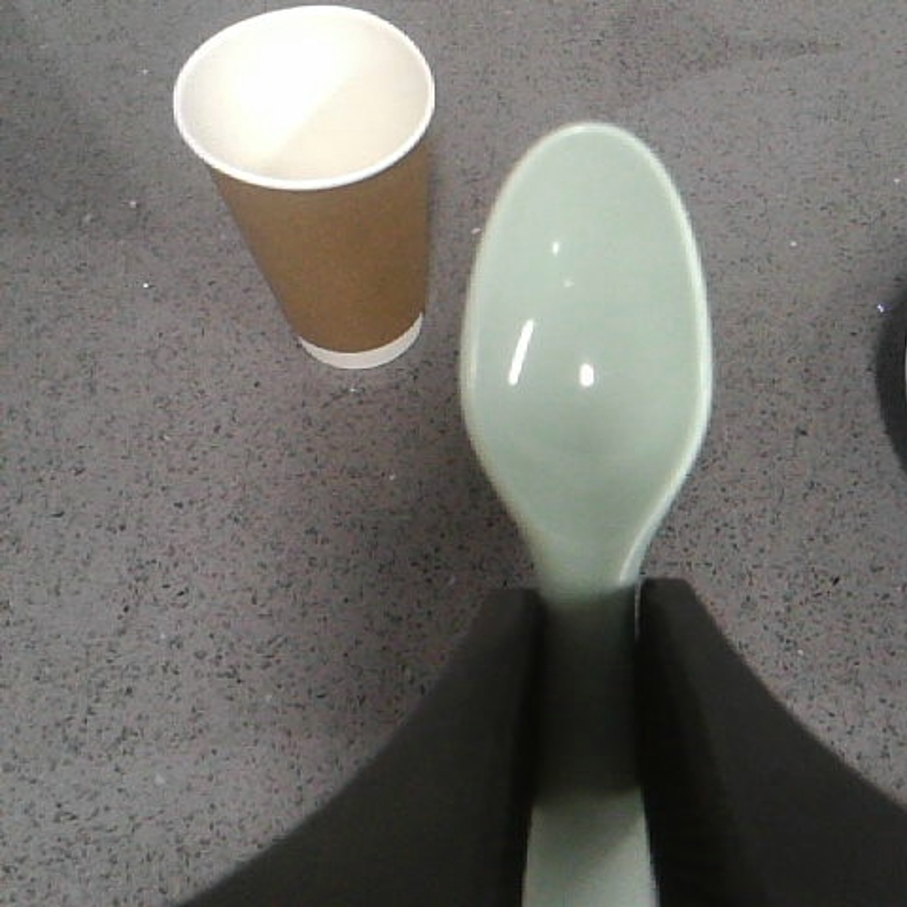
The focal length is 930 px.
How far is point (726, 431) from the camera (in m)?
0.41
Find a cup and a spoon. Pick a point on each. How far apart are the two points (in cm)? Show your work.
Cup: pixel (305, 102), depth ≈ 36.3 cm
Spoon: pixel (586, 329), depth ≈ 12.5 cm
Difference across the image ≈ 15.3 cm
Depth difference = 36.3 - 12.5 = 23.8 cm
Total distance = √(difference across the image² + depth difference²) = √(15.3² + 23.8²) = 28.3 cm
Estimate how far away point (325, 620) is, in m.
0.36
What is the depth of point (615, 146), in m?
0.12
